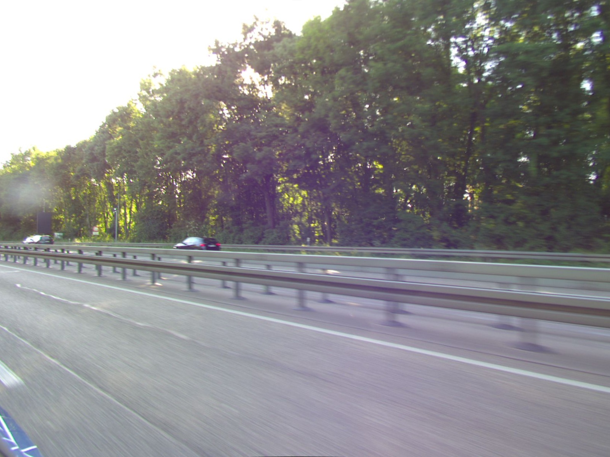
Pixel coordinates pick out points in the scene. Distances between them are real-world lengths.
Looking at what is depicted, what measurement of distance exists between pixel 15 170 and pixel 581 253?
9319 cm

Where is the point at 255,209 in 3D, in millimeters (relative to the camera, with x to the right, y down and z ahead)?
(-4739, -1798, 36265)

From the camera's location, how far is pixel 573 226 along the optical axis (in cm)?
2020

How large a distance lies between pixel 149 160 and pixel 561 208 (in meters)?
38.0

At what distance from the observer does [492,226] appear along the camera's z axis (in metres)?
22.1

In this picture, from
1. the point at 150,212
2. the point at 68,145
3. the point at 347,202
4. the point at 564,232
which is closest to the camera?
the point at 564,232

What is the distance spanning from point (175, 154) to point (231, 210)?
7370 mm

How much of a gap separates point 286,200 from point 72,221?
54706 millimetres

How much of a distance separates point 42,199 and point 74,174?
690 inches

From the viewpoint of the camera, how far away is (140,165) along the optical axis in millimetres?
45573

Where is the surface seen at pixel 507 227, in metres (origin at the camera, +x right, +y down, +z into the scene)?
(11.64, -0.02, 22.02)

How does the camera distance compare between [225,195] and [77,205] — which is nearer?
[225,195]

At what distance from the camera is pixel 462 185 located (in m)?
27.9

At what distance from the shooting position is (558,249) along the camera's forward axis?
20.1 metres

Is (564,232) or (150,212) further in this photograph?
(150,212)

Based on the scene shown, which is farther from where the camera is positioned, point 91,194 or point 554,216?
point 91,194

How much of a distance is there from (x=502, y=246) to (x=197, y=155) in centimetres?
2304

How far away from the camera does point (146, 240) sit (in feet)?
155

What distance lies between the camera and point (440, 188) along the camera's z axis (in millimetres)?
25359

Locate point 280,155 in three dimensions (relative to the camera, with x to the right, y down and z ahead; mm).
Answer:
(-1982, -5582, 30003)

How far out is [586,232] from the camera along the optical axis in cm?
1932

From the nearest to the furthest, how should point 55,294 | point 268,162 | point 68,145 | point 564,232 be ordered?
point 55,294, point 564,232, point 268,162, point 68,145

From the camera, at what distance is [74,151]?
6266 centimetres
